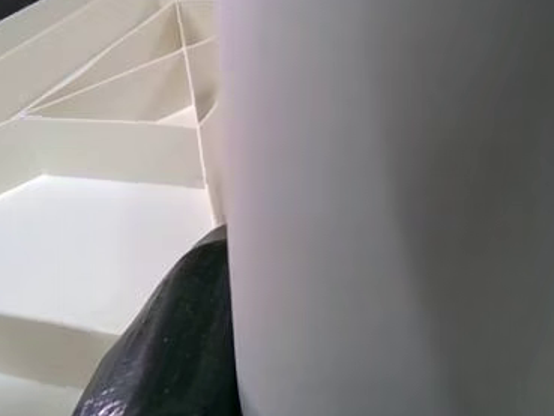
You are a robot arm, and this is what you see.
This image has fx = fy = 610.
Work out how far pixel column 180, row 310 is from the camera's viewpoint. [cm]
Roughly 6.7 cm.

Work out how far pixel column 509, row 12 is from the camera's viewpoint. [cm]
Roughly 4.1 cm.

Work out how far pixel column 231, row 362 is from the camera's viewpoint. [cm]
Roughly 6.3 cm.

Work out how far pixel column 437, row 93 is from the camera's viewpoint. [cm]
Roughly 4.5 cm.

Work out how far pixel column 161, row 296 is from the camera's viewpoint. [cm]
Roughly 7.0 cm.

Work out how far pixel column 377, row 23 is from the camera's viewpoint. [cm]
Roughly 4.5 cm.

